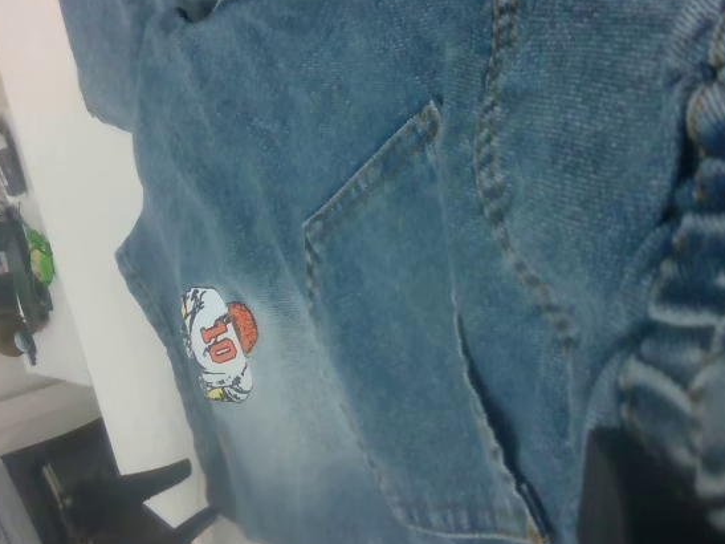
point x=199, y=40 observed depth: 31.3 centimetres
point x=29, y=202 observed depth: 175.5 centimetres
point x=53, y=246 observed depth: 87.6 centimetres
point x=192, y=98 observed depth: 33.3 centimetres
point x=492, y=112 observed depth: 19.6 centimetres
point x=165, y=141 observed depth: 37.5 centimetres
